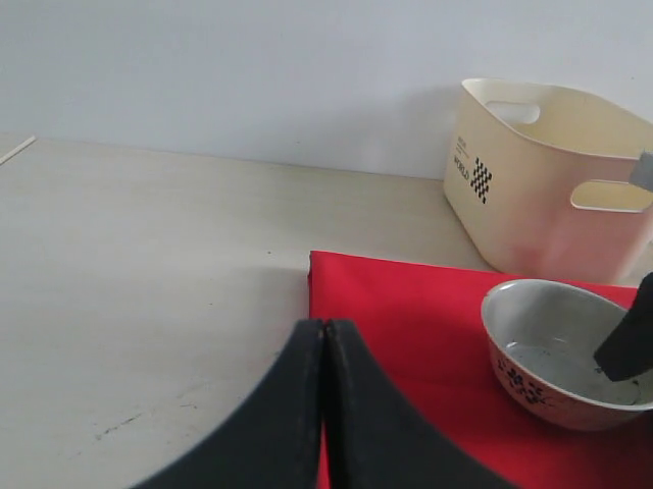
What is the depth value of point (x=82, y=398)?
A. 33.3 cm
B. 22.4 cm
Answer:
A
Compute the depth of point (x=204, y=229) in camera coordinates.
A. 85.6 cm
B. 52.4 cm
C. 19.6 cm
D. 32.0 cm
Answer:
B
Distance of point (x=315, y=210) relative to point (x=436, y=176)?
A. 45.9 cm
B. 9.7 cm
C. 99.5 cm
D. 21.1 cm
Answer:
D
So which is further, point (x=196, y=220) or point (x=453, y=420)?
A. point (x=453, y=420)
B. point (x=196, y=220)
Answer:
B
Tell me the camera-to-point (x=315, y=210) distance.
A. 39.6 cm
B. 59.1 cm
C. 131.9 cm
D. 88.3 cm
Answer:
B
